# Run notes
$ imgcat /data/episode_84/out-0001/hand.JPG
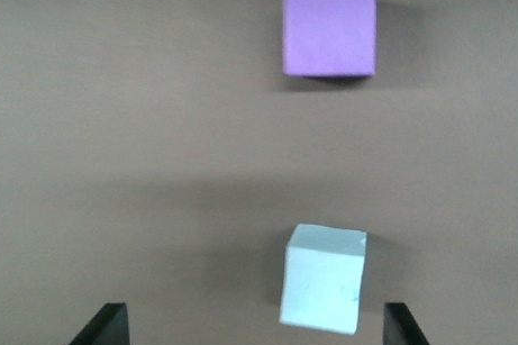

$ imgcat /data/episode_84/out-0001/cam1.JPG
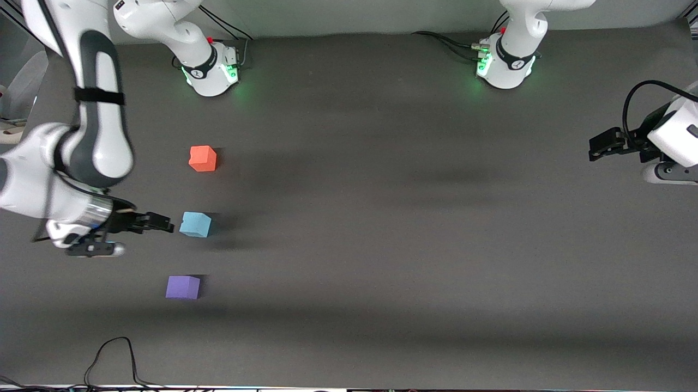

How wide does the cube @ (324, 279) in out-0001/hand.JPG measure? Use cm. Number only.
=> 5.7
